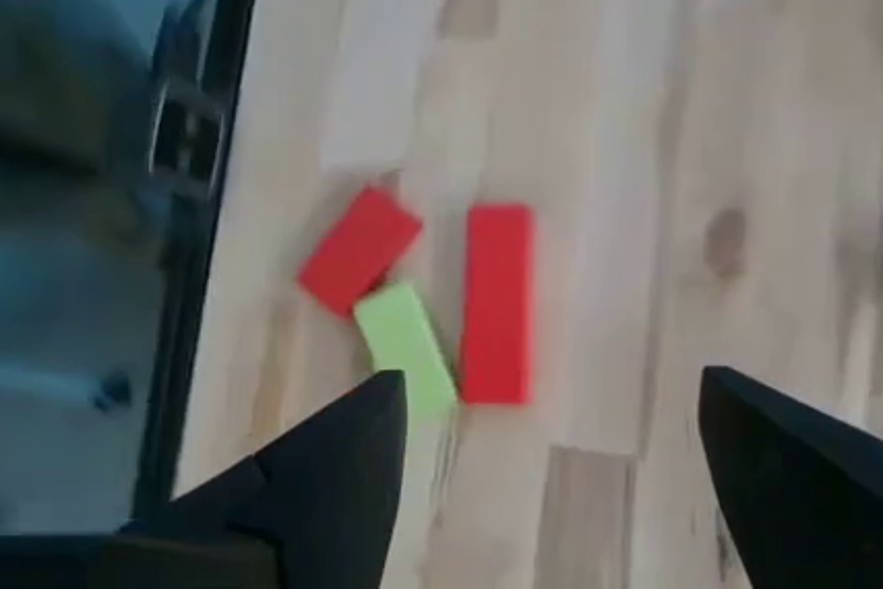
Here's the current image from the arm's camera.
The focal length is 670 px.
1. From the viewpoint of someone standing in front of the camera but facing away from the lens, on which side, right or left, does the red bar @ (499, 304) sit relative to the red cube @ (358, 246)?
Right.
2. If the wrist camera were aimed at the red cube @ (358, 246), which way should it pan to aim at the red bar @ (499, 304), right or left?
Right.
